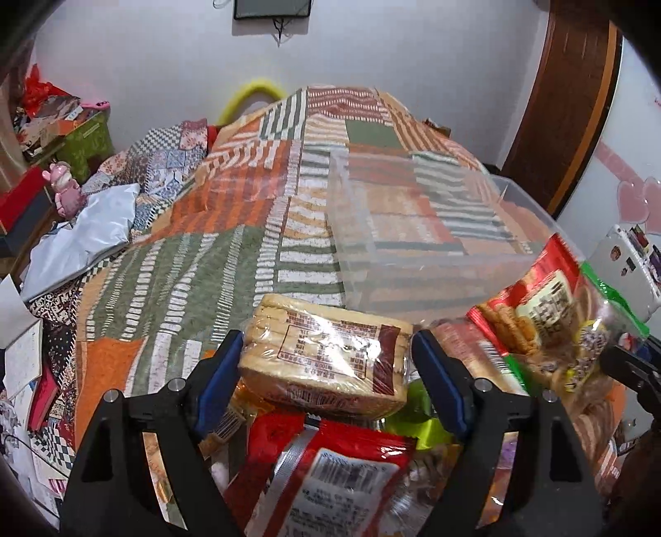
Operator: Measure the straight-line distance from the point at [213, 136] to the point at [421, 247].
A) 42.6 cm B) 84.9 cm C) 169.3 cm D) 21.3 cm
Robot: B
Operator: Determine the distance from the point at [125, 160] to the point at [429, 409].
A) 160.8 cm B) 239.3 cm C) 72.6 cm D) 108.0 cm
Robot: D
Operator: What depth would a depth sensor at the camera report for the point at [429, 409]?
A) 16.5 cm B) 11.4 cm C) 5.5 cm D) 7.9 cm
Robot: B
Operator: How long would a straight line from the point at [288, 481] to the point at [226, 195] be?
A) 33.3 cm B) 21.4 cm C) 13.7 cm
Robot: A
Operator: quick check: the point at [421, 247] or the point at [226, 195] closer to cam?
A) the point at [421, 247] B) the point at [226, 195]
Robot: A
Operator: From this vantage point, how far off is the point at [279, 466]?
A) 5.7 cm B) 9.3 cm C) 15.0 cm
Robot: B
